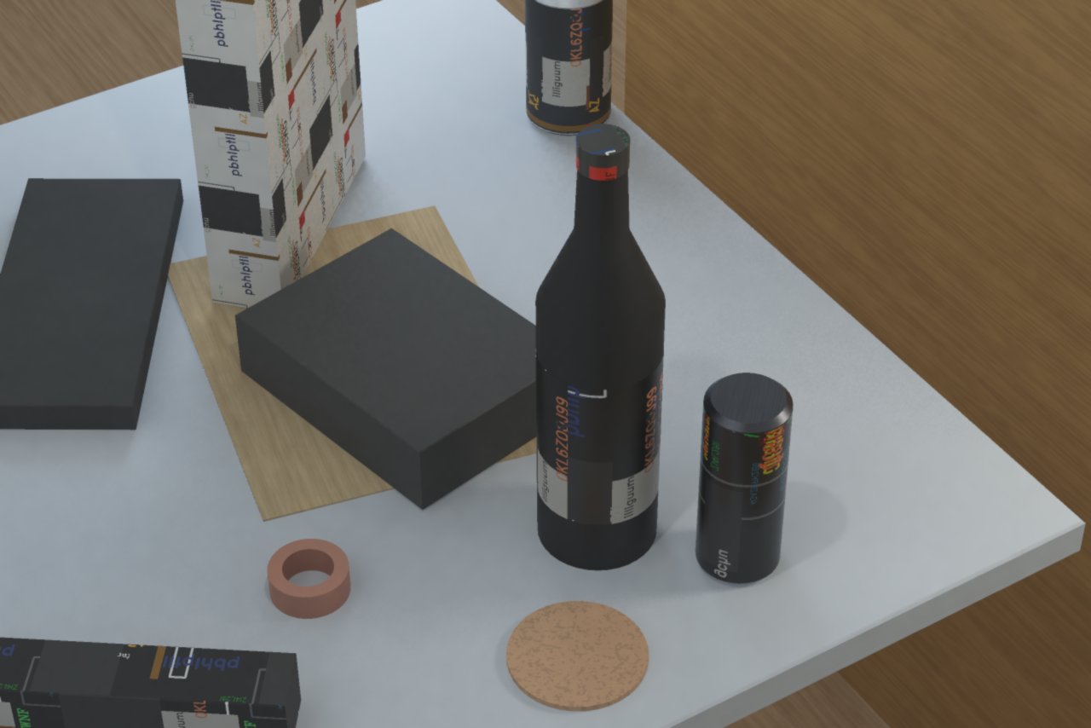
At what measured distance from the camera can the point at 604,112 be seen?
1.829 m

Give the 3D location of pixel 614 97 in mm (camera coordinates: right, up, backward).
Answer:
(87, 334, -2977)

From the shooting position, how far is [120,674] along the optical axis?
1.359m

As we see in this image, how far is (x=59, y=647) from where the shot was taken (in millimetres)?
1375

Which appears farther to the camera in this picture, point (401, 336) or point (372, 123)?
point (372, 123)

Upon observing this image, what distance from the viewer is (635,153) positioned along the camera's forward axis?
1813 millimetres

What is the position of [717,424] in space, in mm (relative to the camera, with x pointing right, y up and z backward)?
(100, -35, -1388)

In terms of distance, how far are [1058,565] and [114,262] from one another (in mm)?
767

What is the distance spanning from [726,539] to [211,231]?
43.6 cm

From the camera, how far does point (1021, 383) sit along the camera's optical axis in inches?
71.71

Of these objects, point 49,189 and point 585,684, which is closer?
point 585,684

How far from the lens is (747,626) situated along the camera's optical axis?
144.3 centimetres

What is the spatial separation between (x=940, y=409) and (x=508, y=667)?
369mm

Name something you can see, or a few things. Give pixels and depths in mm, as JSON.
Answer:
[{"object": "box", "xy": [398, 365], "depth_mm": 1547}, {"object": "bottle", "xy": [599, 373], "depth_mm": 1372}]

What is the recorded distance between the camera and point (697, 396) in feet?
5.254

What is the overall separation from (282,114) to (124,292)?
0.176 metres

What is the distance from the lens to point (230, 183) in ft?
5.250

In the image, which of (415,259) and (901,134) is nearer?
(415,259)
